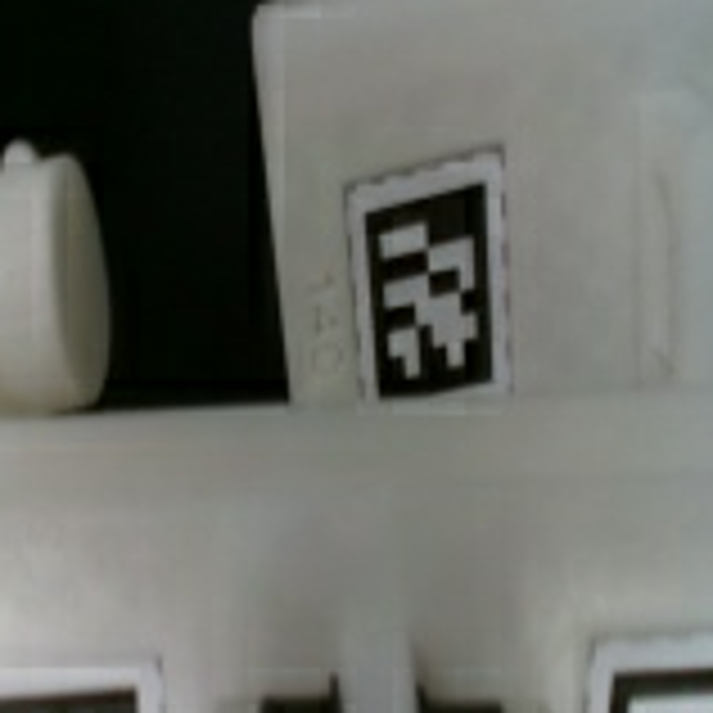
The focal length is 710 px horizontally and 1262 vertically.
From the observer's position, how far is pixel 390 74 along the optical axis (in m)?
0.114

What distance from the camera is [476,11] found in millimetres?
113

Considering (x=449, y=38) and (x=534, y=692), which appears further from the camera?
(x=449, y=38)

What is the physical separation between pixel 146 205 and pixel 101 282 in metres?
0.025

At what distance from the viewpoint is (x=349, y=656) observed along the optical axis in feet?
0.255

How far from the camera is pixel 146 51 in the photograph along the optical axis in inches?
4.88

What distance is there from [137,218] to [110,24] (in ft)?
0.064

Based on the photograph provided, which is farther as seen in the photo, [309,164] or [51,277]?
[309,164]

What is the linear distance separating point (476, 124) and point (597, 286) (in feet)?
0.085

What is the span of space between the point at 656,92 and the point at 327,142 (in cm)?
5.2

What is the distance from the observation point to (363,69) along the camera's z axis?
0.374 ft

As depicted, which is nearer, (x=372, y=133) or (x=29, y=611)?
(x=29, y=611)

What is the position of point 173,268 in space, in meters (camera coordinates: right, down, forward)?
(-0.034, -0.009, 0.132)

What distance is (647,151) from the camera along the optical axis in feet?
0.371

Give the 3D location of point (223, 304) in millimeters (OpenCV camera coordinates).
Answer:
(-25, -6, 133)

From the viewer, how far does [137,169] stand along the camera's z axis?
0.128 meters

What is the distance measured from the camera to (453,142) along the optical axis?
0.116 m

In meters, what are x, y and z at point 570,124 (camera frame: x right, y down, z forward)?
(0.034, -0.021, 0.116)

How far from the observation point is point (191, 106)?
4.96 inches

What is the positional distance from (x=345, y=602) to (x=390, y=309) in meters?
0.049

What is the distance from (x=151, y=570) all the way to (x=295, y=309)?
0.166 ft
